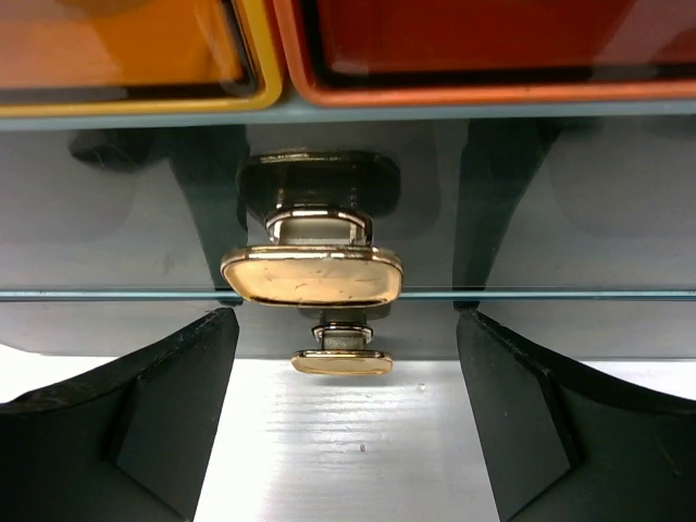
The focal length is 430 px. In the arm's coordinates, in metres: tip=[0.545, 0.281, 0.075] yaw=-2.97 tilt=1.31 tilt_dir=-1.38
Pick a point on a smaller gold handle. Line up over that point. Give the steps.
Smaller gold handle: at (342, 362)
Going straight down, the gripper lands at: (344, 319)
Error right in the picture ≈ -0.003 m
Error up in the picture ≈ -0.010 m
Picture right, in the arm's axes = (cos(yaw), sin(yaw)) = (cos(-2.97), sin(-2.97)) = (-0.985, -0.171)
Picture up, in the arm's axes = (-sin(yaw), cos(yaw)) = (0.171, -0.985)
Move = error right × picture right + error up × picture up = -0.003 × (-0.985, -0.171) + (-0.010) × (0.171, -0.985) = (0.001, 0.010) m
New position = tip + move = (0.545, 0.281) + (0.001, 0.010) = (0.546, 0.291) m
Length of the move = √(0.001² + 0.010²) = 0.010 m
Lined up before the move (within 0.02 m)? 0.010 < 0.02, so yes
